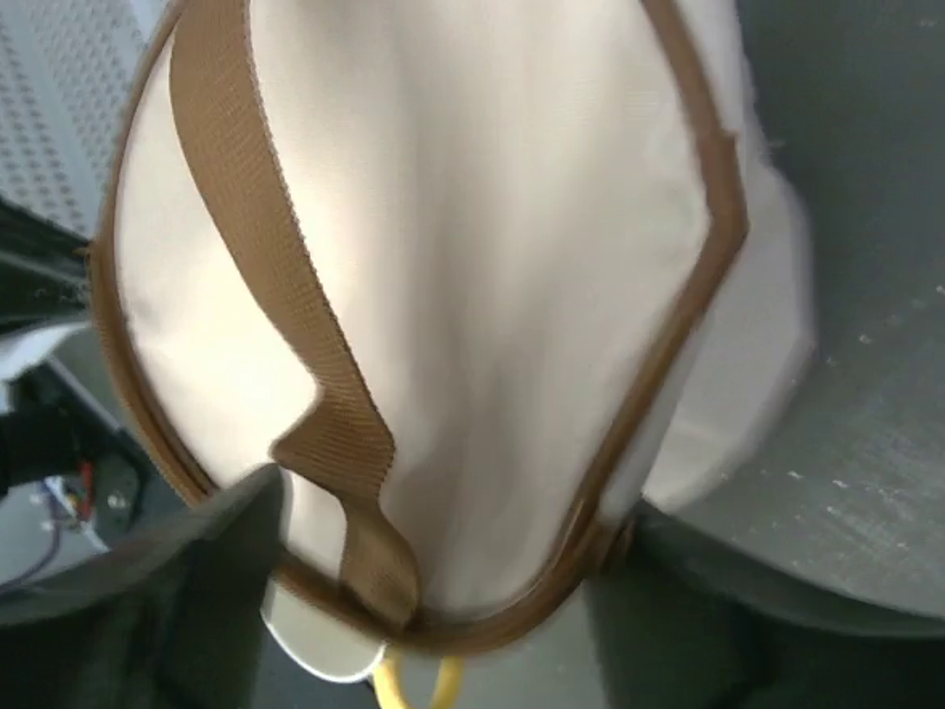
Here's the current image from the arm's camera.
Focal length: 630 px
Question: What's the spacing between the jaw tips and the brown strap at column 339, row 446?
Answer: 0.034 m

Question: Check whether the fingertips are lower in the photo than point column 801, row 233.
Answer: yes

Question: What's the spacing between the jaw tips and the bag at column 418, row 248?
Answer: 0.057 m

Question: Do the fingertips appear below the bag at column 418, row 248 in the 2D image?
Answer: yes

